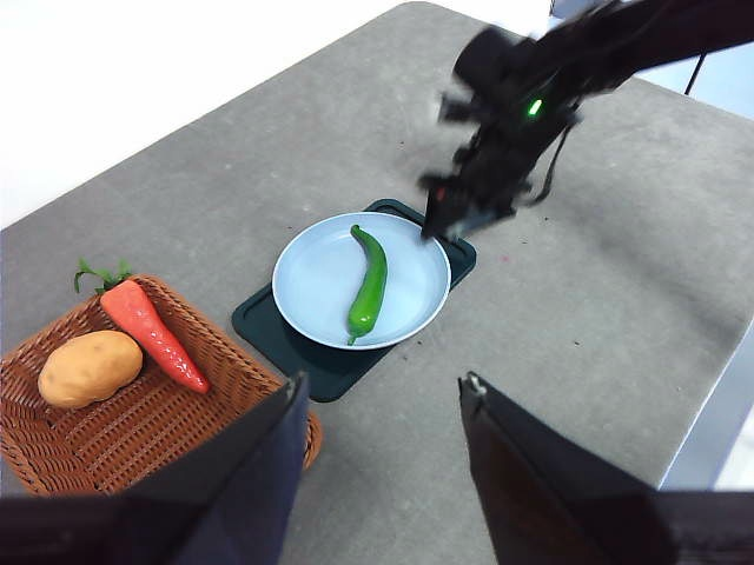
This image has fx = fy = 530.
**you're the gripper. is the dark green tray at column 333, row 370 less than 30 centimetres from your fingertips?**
No

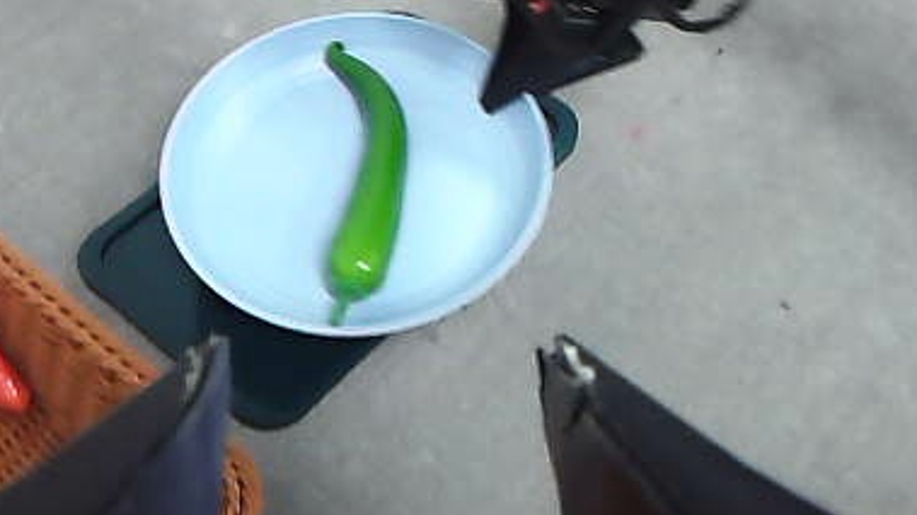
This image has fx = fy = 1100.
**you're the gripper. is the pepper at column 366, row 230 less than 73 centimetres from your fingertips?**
Yes

